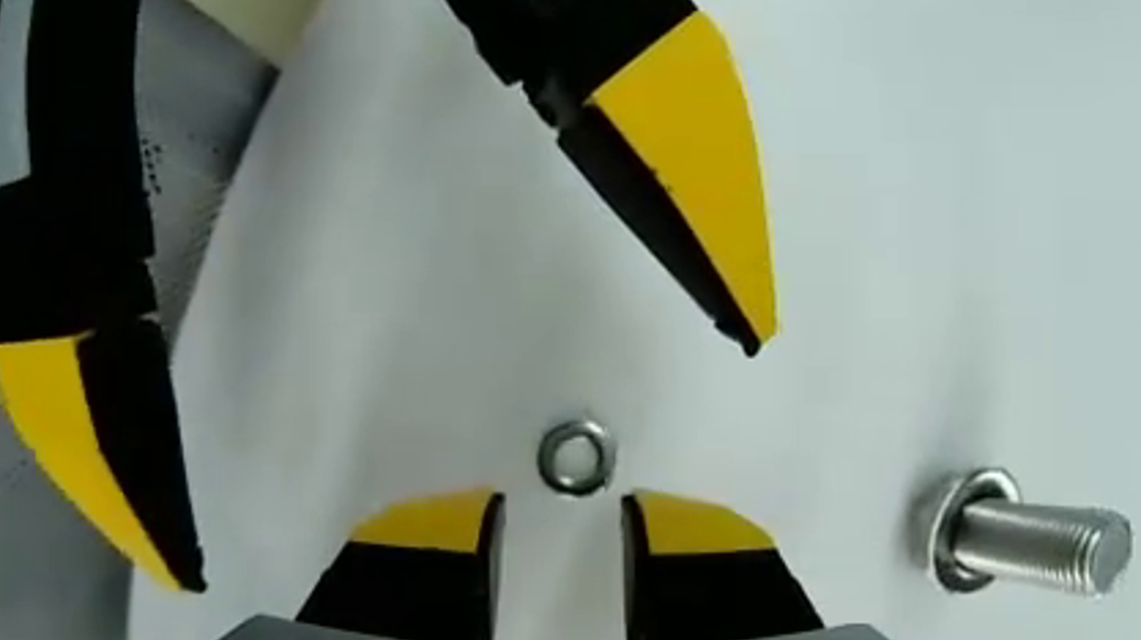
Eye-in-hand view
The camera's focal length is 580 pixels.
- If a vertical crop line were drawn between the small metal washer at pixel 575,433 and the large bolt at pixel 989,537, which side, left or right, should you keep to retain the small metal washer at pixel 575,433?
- Left.
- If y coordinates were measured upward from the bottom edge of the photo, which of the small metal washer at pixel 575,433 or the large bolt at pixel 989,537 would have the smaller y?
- The large bolt.
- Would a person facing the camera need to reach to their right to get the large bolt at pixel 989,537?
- No.
